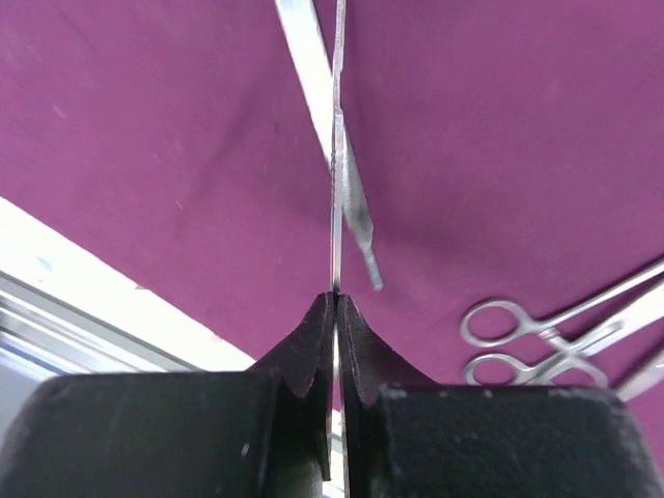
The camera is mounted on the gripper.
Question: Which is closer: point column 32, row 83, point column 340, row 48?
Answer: point column 340, row 48

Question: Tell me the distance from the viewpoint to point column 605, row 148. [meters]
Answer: 0.131 meters

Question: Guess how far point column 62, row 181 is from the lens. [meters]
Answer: 0.196 meters

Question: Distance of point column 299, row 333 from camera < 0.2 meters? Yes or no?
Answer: yes

